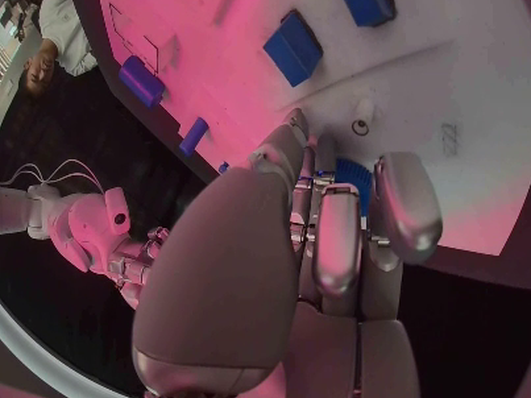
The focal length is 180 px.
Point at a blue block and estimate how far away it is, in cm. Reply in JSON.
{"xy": [294, 48], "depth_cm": 6.2}
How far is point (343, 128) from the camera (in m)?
0.11
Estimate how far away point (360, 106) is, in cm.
8.0
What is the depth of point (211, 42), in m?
0.11
